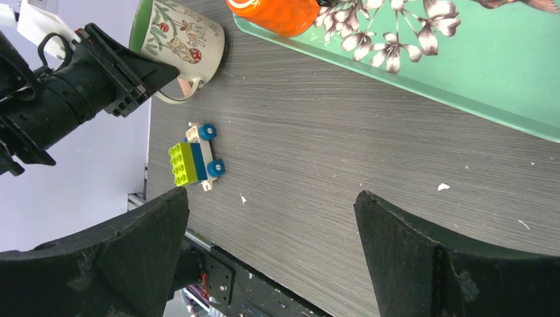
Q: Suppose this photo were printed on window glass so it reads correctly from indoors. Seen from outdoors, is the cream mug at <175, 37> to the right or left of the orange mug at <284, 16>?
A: right
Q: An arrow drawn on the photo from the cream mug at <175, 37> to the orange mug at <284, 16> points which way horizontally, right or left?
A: right
